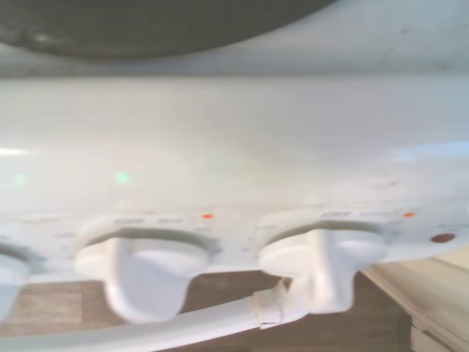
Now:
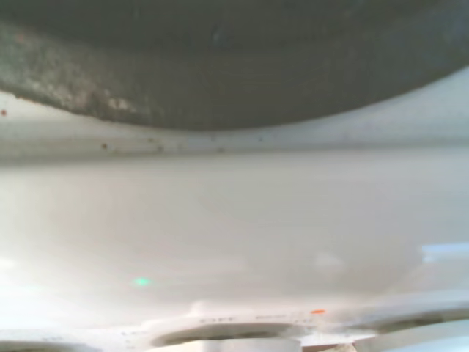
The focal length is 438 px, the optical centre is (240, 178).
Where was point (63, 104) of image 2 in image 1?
[1, 38]
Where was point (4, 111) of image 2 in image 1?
out of view
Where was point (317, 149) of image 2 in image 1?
[188, 78]
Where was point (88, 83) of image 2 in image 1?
[18, 22]
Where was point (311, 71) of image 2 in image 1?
[182, 19]
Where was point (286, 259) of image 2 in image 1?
[162, 158]
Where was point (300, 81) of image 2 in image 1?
[174, 26]
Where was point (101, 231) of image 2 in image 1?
[22, 128]
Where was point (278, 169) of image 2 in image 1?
[156, 90]
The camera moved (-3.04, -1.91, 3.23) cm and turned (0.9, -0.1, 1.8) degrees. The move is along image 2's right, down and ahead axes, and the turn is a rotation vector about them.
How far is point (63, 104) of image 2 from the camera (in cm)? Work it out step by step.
Same point in image 1: (1, 38)
Lens distortion: small
Without the rotation = (1, 38) rotated by (-0.9, 0.1, -1.8) degrees = (-1, 53)
Parallax in x = -1 − 63 = -64 px
Pixels from centre = -1 − 240 = -241 px
Depth = (focal length × move right − pixels from centre × move ahead) ÷ parallax = (438 × (-3.04) − (-241) × 3.23) ÷ (-64) = (-1331.52 − (-778.43)) ÷ (-64) = -553.09 ÷ (-64) = 8.6 cm
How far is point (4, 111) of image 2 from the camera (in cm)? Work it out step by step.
Same point in image 1: out of view, so can't triangulate
Depth ≈ 9.1 cm
